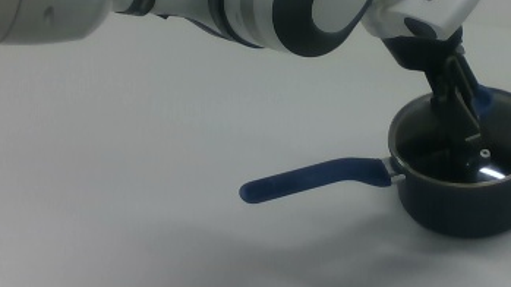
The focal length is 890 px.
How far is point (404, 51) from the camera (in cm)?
84.4
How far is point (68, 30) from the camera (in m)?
0.603
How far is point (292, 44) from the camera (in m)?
0.731
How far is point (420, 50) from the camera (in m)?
0.838
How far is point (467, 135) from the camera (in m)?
0.863
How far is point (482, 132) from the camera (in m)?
0.894
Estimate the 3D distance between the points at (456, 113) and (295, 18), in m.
0.220
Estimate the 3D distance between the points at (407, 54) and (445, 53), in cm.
3.6
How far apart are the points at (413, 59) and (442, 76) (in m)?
0.037
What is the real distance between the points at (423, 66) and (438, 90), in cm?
2.7
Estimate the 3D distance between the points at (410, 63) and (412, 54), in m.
0.014
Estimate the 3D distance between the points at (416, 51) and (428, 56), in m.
0.012
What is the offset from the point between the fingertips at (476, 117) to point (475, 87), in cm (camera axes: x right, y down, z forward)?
0.4, -3.1, 2.6
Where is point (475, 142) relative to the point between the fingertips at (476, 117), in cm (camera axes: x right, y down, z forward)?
-1.2, 2.1, -5.1
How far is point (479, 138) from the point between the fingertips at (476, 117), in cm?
5.8
